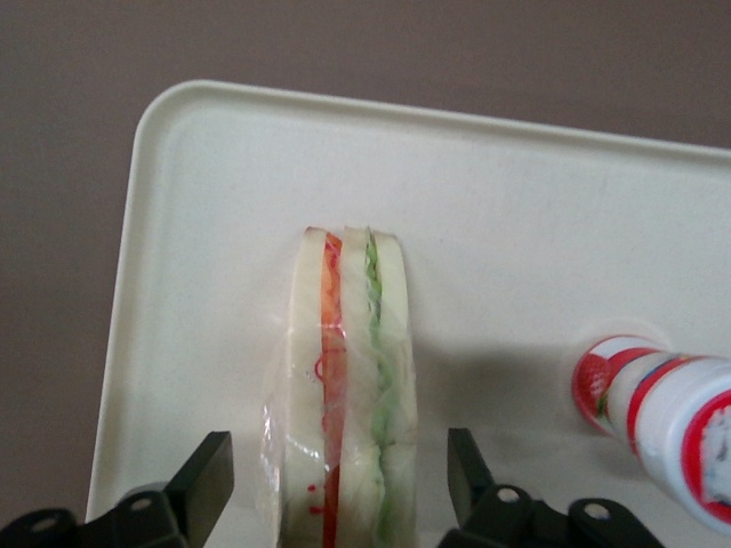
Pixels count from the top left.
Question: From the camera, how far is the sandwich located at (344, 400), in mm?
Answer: 146mm.

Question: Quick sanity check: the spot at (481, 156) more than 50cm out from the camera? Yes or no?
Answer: No.

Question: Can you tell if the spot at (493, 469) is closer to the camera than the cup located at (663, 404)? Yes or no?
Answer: No.

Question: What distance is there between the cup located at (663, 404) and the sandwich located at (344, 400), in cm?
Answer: 10.6cm.

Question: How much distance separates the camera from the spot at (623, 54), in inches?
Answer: 8.4in.

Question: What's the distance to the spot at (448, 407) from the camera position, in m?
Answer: 0.223m.

